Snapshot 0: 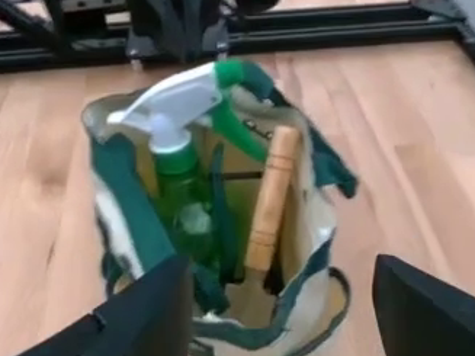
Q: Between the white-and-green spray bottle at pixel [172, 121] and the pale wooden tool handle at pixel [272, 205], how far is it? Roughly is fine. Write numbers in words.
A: Eight centimetres
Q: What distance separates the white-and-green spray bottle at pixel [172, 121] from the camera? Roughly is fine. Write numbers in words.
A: Twenty-nine centimetres
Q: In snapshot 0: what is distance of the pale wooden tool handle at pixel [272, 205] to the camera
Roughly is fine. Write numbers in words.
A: Twenty-nine centimetres
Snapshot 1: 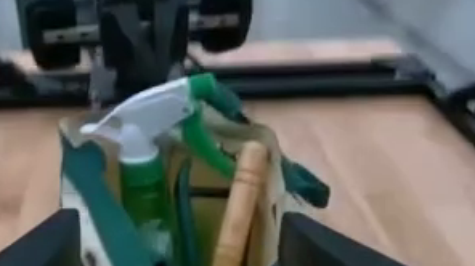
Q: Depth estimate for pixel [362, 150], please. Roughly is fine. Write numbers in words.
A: Sixty centimetres
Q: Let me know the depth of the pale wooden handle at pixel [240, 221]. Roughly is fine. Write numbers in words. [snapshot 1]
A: Thirty-two centimetres
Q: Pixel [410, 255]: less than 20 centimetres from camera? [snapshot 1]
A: No
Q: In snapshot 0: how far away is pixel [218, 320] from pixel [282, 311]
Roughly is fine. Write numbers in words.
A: Three centimetres
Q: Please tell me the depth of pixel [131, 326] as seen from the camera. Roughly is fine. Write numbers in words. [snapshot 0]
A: Seven centimetres
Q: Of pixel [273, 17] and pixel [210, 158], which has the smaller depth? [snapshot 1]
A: Pixel [210, 158]
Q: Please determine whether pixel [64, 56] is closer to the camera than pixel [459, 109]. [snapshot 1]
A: Yes
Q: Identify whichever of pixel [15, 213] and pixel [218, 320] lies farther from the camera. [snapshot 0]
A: Pixel [15, 213]
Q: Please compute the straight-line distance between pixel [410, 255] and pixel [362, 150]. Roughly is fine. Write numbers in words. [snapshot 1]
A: Sixteen centimetres
